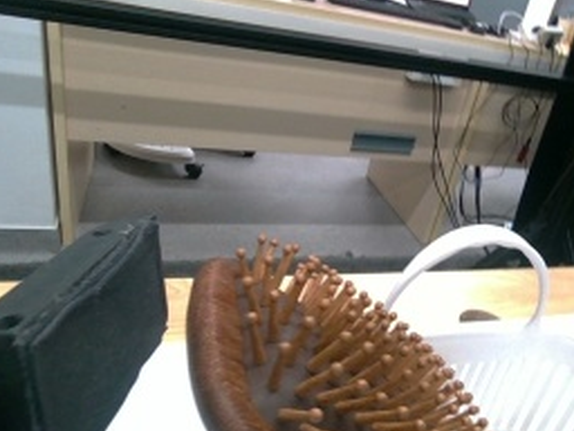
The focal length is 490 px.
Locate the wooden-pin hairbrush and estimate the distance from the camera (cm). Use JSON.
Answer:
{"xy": [335, 371], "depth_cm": 12.4}

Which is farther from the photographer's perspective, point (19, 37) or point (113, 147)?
point (113, 147)

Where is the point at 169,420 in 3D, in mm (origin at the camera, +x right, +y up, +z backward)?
(-65, -116, -286)

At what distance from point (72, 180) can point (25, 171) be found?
139mm

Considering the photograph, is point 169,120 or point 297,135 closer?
point 169,120

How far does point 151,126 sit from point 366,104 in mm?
606

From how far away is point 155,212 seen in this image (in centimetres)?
165.9

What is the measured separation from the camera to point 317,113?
4.608ft

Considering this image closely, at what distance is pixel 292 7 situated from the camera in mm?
1229

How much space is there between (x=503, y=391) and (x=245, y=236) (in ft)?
4.527

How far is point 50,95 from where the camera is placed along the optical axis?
123.4cm

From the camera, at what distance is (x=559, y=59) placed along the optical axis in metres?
1.407

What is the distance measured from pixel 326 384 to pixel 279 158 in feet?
6.888

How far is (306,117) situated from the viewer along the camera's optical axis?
1410mm

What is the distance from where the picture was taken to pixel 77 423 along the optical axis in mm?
68

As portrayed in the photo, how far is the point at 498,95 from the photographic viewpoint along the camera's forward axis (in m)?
1.474

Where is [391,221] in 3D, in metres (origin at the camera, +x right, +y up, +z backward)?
(0.408, -0.021, -1.860)
